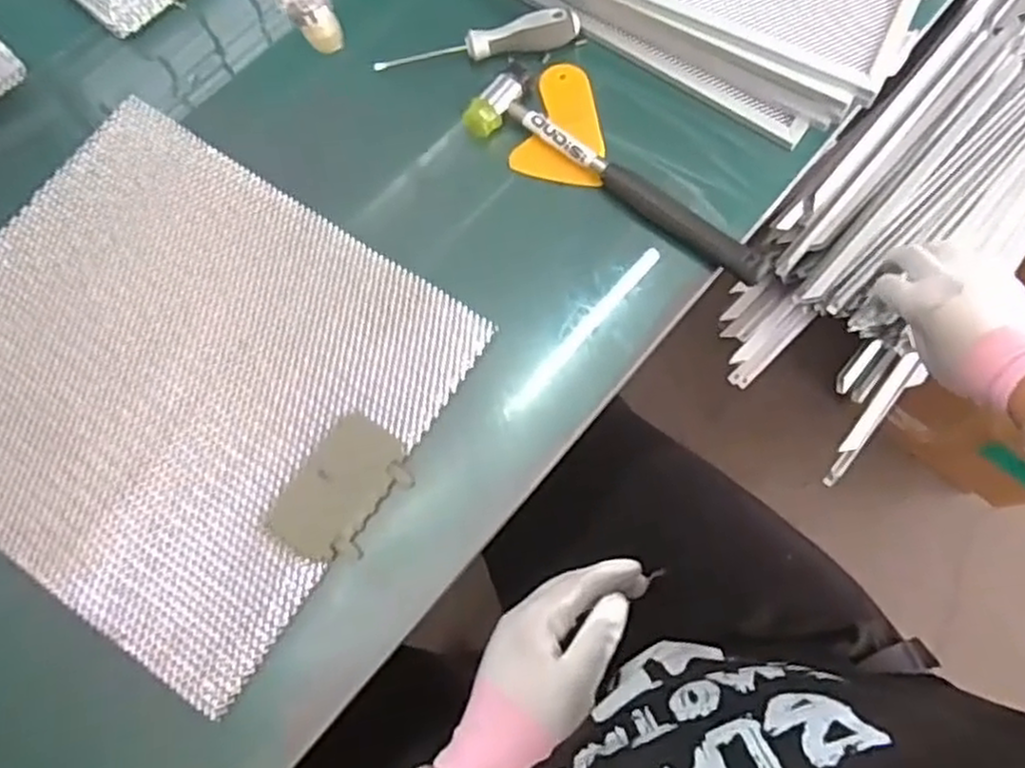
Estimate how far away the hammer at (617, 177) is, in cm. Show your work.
Opposite edges: (487, 86), (750, 286)
Physical size parallel to the image plane ≈ 23.7 cm
Size in pixels = √((750 − 487)² + (286 − 86)²) = 330 px
Focal length ≈ 750 px
Distance from the camera = focal length × physical size ÷ size in pixels = 750 × 23.7 ÷ 330 = 53.9 cm
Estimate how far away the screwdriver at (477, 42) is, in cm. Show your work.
Opposite edges: (377, 72), (580, 21)
Physical size parallel to the image plane ≈ 15.9 cm
Size in pixels = √((580 − 377)² + (72 − 21)²) = 209 px
Distance from the camera = focal length × physical size ÷ size in pixels = 750 × 15.9 ÷ 209 = 57.1 cm
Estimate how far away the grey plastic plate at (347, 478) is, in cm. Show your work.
Opposite edges: (385, 429), (294, 554)
Physical size parallel to the image plane ≈ 9.7 cm
Size in pixels = √((385 − 294)² + (554 − 429)²) = 155 px
Distance from the camera = focal length × physical size ÷ size in pixels = 750 × 9.7 ÷ 155 = 46.9 cm
